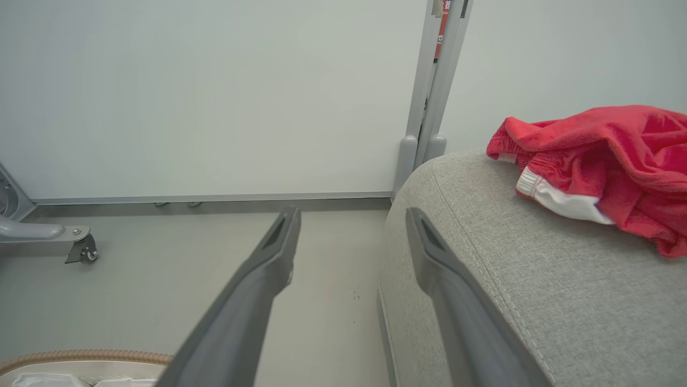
> From the camera's point of view, is pixel column 159, row 250 more than 1 meter away?
Nope
> Pixel column 157, row 23 or pixel column 352, row 252, which one's closer?
Pixel column 157, row 23
> I want to know how far pixel column 311, row 305 is from the camera. [m]
0.515 meters
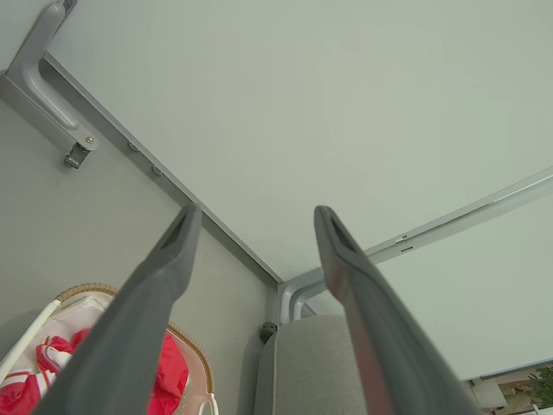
> From the camera's point of view, is pixel column 377, row 119 more than 1 meter away?
Nope
> Pixel column 117, row 214 or pixel column 356, row 267, which one's closer?
Pixel column 356, row 267
> I want to know how far pixel column 489, row 320 is from the camera. [m]
1.103 meters
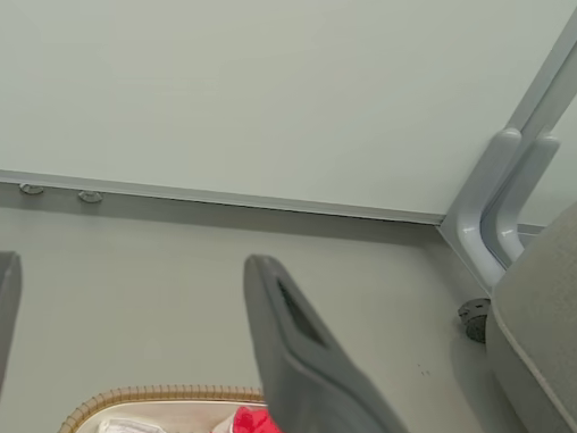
> From the camera's point of view, is pixel column 302, row 404 more than 0.2 meters away?
Nope
> Pixel column 260, row 107 or pixel column 73, row 399, which one's closer?
Pixel column 73, row 399
> I want to know how far pixel column 373, row 23 is from the camera. [m]
0.741 meters
